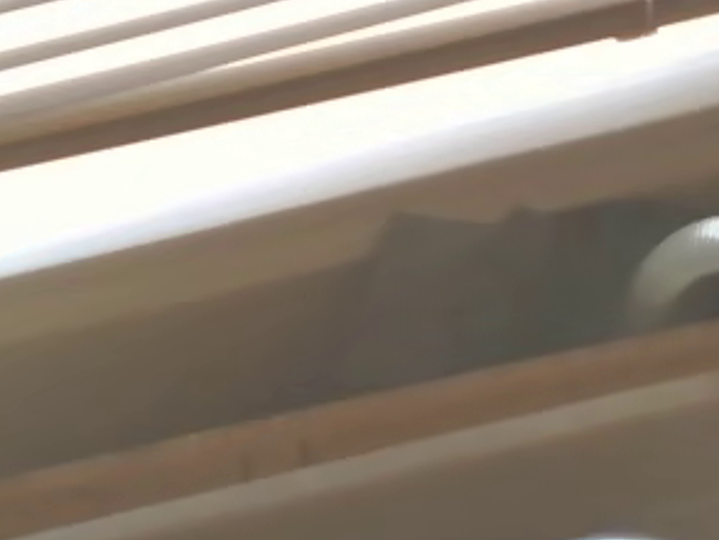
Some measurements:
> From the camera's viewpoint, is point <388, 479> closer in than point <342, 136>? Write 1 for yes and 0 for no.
1
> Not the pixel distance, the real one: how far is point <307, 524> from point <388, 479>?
roughly 2.0 centimeters
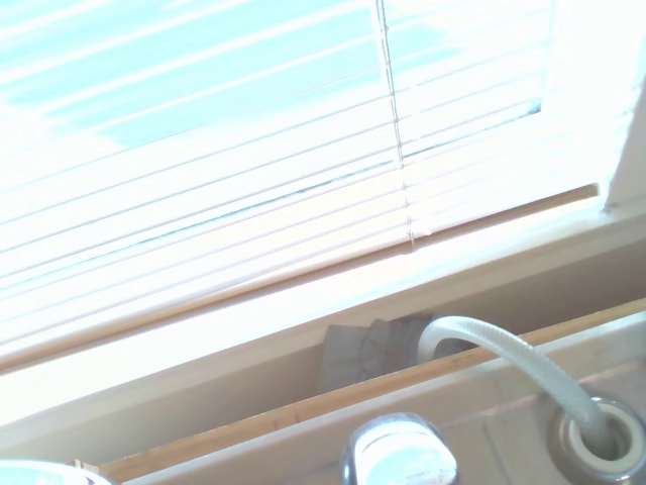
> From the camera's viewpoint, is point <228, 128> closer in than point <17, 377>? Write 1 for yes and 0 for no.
1
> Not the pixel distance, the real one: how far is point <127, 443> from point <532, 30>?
roughly 49.5 centimeters
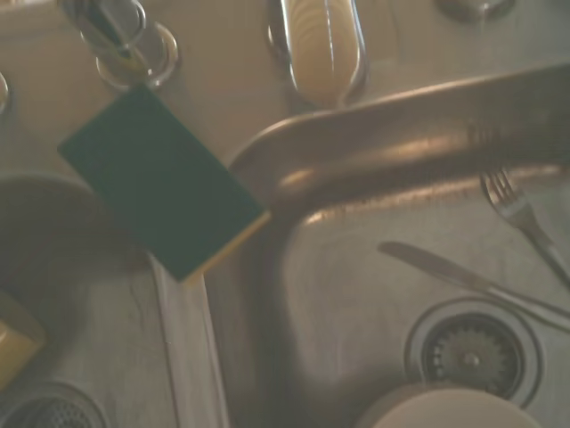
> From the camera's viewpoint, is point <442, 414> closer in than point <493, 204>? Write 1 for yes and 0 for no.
1
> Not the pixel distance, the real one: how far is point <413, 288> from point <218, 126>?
roughly 23.0 centimeters
